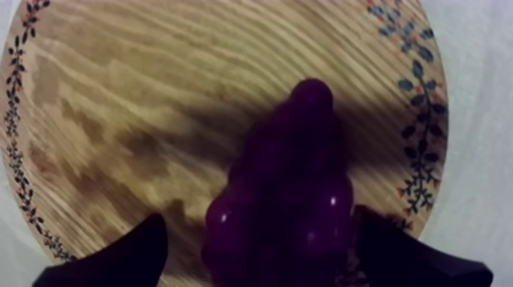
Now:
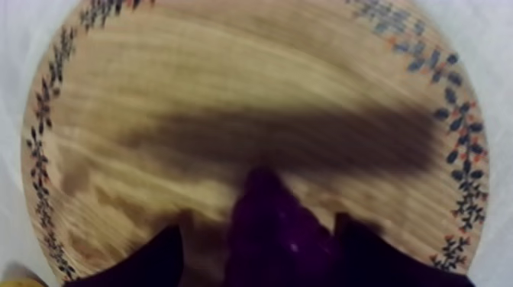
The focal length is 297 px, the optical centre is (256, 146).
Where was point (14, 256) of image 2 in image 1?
out of view
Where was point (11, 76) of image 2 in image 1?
out of view
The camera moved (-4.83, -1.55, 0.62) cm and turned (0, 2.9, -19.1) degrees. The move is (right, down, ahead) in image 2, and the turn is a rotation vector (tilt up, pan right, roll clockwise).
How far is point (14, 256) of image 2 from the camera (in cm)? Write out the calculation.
Same point in image 1: out of view, so can't triangulate
Depth ≈ 23.0 cm
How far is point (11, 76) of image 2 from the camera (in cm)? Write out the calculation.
Same point in image 1: out of view, so can't triangulate
Depth ≈ 17.9 cm
